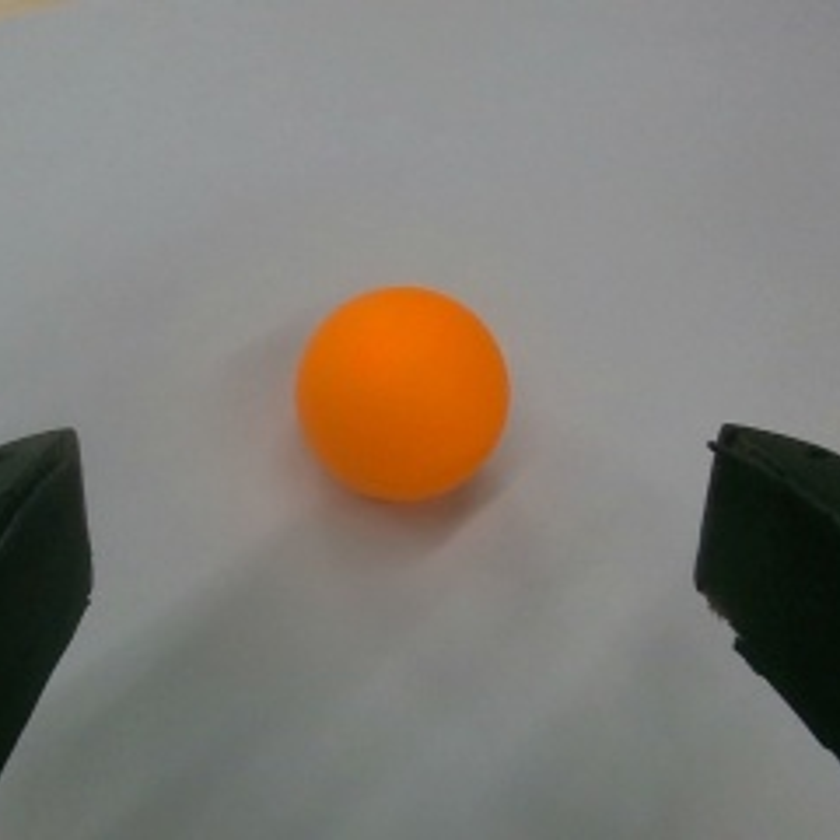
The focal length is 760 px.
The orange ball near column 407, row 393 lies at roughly 129 mm from the camera.
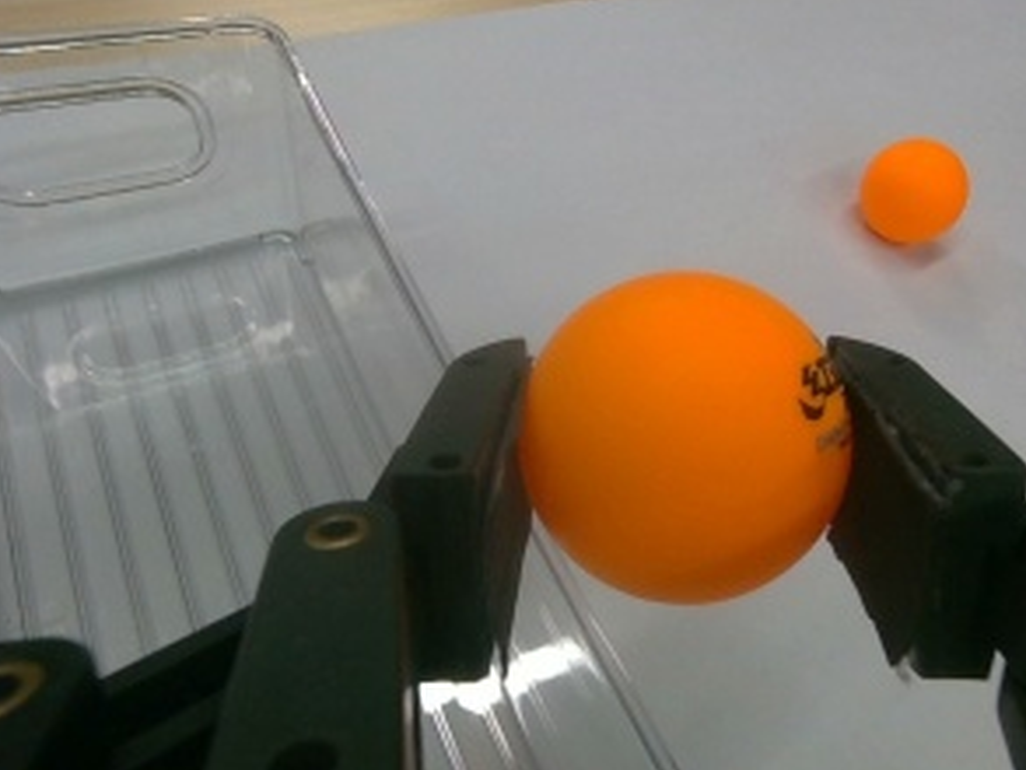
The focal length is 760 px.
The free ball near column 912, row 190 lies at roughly 282 mm from the camera.
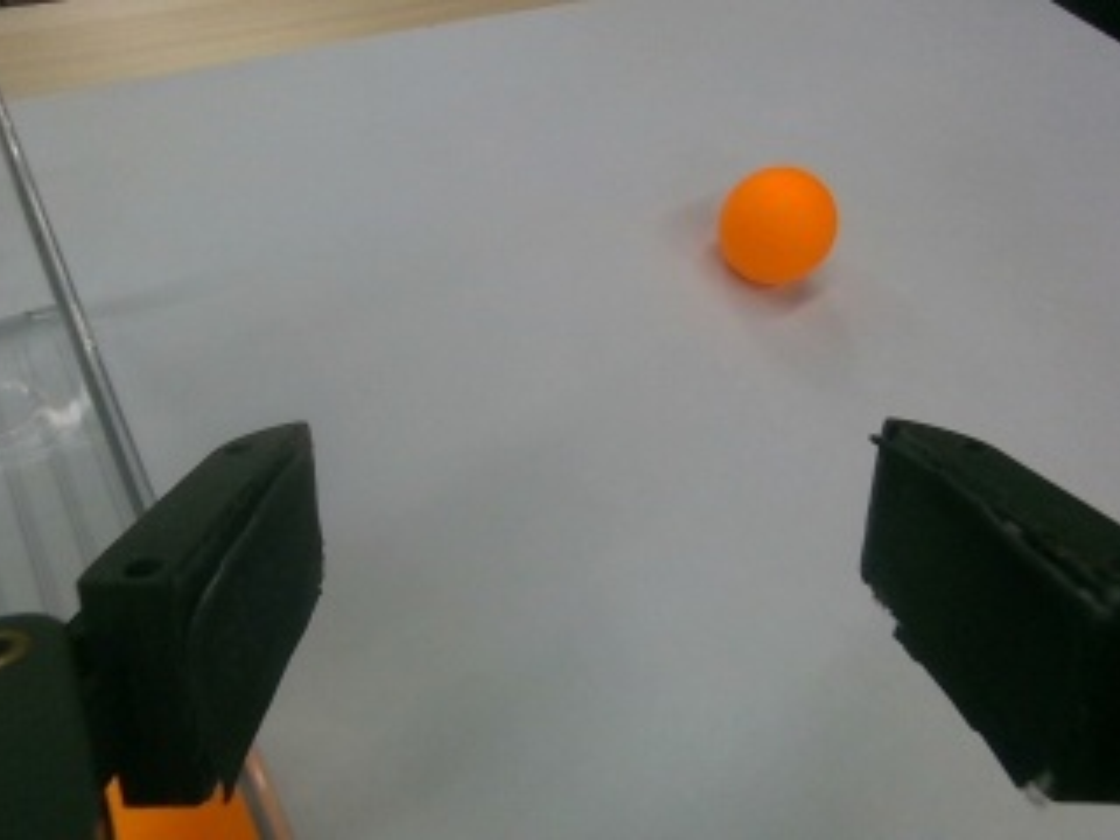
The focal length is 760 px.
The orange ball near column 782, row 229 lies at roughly 251 mm from the camera.
